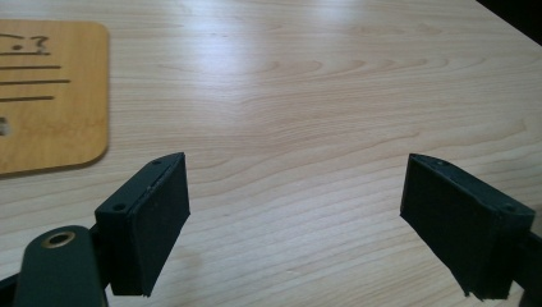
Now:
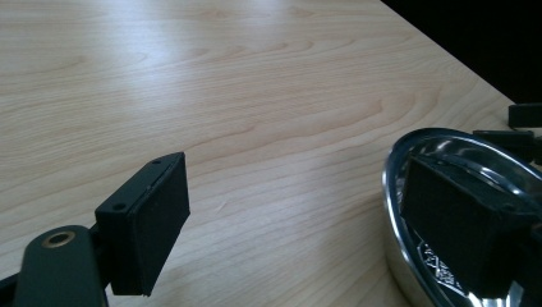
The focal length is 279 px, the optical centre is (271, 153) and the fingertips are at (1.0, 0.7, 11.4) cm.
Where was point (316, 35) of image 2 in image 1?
[449, 52]
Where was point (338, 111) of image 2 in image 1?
[485, 126]
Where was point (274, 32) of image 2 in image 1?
[412, 48]
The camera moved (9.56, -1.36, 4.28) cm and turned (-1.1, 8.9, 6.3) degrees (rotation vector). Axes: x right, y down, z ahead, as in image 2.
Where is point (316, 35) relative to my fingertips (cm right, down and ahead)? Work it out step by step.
Same point in image 1: (449, 52)
Lens distortion: small
Without the rotation = (449, 52) rotated by (1.1, -8.9, -6.3) degrees = (383, 39)
Parallax in x = 383 − 316 = 67 px
Pixels from centre = 383 − 271 = 112 px
Depth = (focal length × move right − pixels from centre × move ahead) ÷ parallax = (279 × 9.56 − 112 × 4.28) ÷ 67 = (2667.24 − 479.36) ÷ 67 = 2187.88 ÷ 67 = 32.7 cm
Right of the camera ≈ 5.3 cm
Down from the camera ≈ -14.0 cm
Offset = (right, down, depth) − fingertips = (5.3, -14.0, 32.7) − (1.0, 0.7, 11.4) = (4.3, -14.7, 21.3) cm
Would closing now pinch that exact spot? no
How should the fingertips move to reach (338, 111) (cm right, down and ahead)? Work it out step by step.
Same point in image 1: (485, 126)
Lens distortion: small
Without the rotation = (485, 126) rotated by (1.1, -8.9, -6.3) degrees = (420, 104)
Parallax in x = 420 − 338 = 82 px
Pixels from centre = 420 − 271 = 149 px
Depth = (focal length × move right − pixels from centre × move ahead) ÷ parallax = (279 × 9.56 − 149 × 4.28) ÷ 82 = (2667.24 − 637.72) ÷ 82 = 2029.52 ÷ 82 = 24.8 cm
Right of the camera = (x − centre x) × depth ÷ focal length = (338 − 271) × 24.8 ÷ 279 = 6.0 cm
Down from the camera = (y − centre y) × depth ÷ focal length = (111 − 153) × 24.8 ÷ 279 = -3.7 cm
Offset = (right, down, depth) − fingertips = (6.0, -3.7, 24.8) − (1.0, 0.7, 11.4) = (5.0, -4.4, 13.4) cm
Would closing now pinch that exact spot? no
